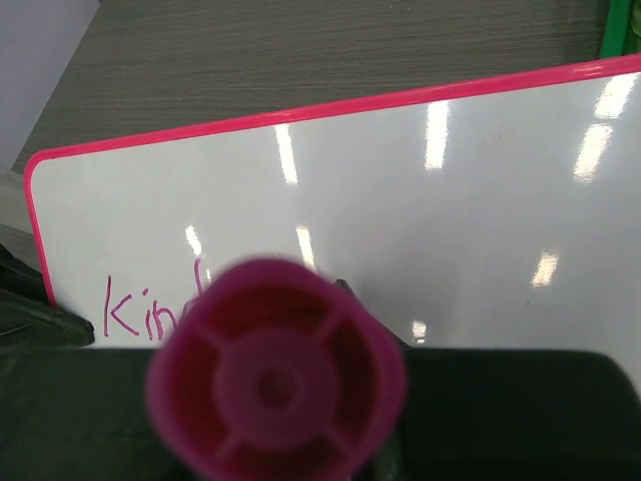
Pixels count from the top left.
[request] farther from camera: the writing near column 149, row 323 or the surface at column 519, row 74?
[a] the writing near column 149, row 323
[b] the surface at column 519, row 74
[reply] [a]
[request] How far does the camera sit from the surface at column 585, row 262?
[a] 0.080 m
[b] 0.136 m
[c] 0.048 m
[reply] [b]
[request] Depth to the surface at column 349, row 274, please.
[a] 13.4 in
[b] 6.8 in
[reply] [b]
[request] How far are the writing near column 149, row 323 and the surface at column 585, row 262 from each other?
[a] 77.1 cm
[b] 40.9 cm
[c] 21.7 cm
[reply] [c]
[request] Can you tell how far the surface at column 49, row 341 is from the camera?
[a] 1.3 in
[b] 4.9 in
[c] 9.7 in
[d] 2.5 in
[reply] [c]
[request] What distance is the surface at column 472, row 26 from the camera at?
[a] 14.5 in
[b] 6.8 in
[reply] [a]
